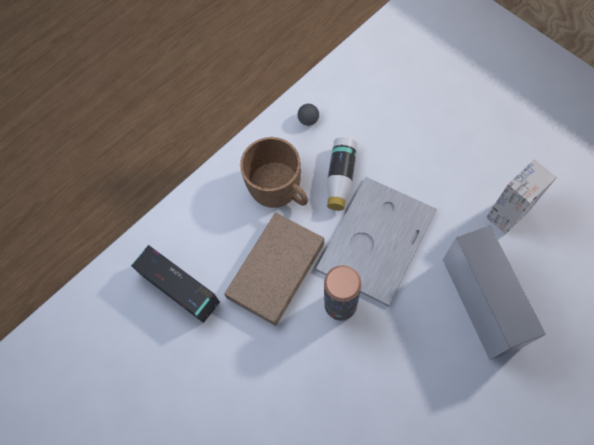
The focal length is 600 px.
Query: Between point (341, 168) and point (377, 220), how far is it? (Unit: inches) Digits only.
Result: 4
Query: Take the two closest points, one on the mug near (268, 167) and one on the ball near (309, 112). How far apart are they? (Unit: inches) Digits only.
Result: 3
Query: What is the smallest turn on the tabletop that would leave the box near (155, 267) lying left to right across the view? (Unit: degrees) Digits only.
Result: 37
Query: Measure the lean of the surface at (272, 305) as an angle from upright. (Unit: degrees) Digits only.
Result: 90
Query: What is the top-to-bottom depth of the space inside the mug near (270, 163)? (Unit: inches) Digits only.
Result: 3
